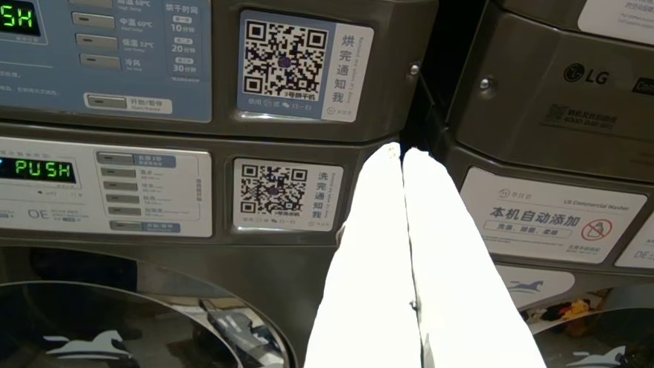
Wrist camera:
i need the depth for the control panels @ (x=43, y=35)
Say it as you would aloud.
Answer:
Thirty-five centimetres
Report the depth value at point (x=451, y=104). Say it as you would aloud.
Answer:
Forty-six centimetres
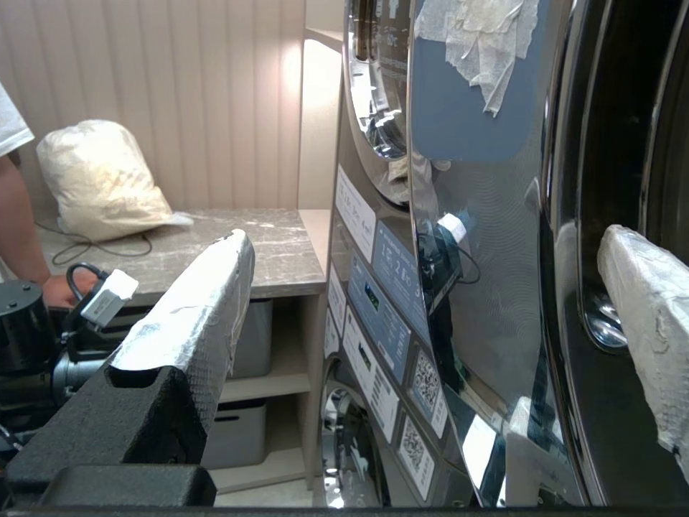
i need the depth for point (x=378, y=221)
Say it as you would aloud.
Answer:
Seventy-six centimetres
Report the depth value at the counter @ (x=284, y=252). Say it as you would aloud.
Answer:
One hundred forty-one centimetres
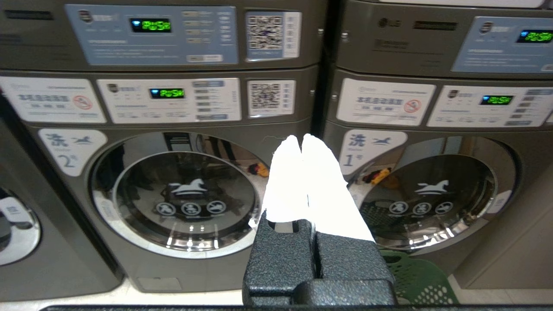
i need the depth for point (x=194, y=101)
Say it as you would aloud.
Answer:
Sixty centimetres
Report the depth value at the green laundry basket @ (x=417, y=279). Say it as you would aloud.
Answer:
One hundred five centimetres
